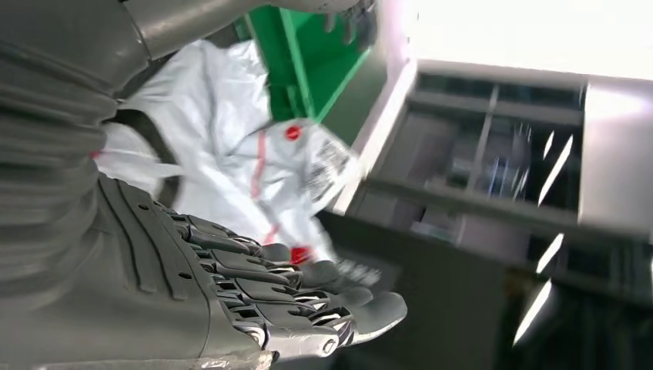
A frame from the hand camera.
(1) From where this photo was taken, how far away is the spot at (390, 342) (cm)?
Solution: 30.1 centimetres.
